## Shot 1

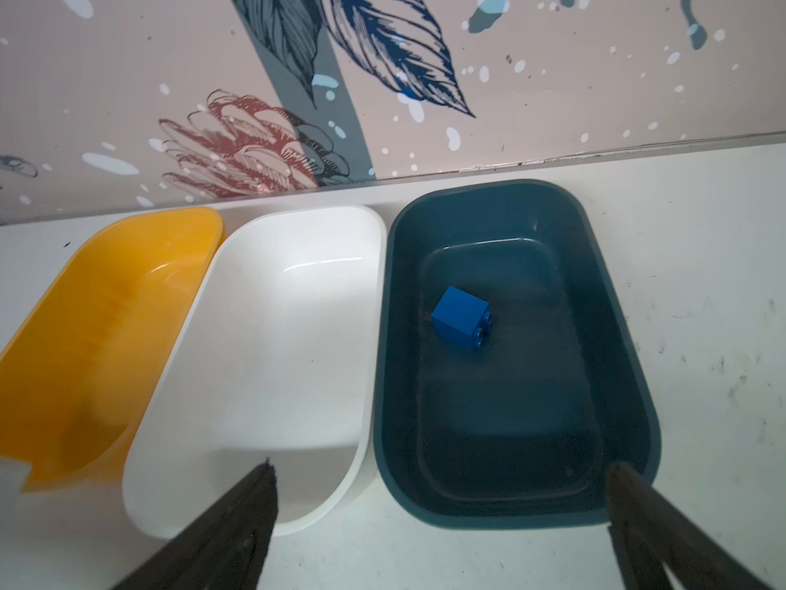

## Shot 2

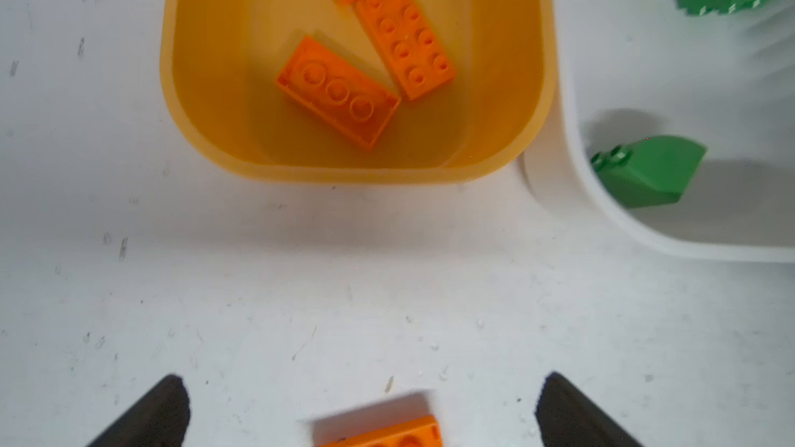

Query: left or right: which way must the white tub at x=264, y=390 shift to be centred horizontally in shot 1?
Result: right
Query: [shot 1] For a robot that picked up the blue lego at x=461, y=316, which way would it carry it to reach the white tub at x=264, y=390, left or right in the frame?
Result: left
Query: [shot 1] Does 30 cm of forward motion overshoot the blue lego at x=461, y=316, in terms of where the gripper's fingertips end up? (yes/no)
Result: yes
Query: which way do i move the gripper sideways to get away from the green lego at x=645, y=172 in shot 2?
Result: left
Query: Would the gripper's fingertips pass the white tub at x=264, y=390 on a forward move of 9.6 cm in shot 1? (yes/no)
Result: no
